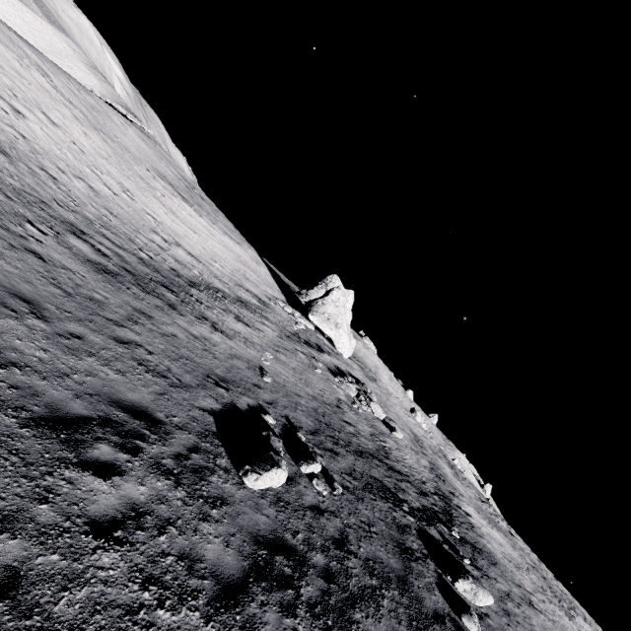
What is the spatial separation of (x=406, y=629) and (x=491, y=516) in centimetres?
2540

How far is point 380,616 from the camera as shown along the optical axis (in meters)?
7.09

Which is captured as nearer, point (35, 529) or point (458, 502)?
point (35, 529)

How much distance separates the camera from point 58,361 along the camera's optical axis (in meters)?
6.92

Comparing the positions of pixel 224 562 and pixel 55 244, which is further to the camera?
pixel 55 244

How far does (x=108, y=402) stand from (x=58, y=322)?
9.24 ft

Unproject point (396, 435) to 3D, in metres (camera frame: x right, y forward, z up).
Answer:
(5.37, 20.81, -7.90)

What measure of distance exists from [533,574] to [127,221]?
108 ft

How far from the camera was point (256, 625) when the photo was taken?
201 inches

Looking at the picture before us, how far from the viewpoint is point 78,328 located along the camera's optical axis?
8391 mm

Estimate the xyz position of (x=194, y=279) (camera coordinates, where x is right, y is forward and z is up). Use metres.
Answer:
(-7.46, 19.50, 2.22)

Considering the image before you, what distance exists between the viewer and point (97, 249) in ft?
43.9

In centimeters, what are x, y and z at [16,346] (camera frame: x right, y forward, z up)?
(-608, 641, -63)

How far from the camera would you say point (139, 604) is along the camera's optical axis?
4.23 m

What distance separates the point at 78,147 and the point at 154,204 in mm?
5492

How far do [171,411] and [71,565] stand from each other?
14.0ft

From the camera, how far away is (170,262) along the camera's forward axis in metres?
18.7

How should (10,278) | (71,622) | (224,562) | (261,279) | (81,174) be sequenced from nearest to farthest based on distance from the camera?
(71,622), (224,562), (10,278), (81,174), (261,279)

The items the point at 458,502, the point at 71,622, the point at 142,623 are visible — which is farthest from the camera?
the point at 458,502

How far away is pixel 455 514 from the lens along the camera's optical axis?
1716 cm

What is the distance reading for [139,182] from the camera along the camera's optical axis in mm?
25500

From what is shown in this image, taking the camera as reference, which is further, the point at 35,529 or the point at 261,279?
the point at 261,279

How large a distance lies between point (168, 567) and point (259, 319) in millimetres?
17915
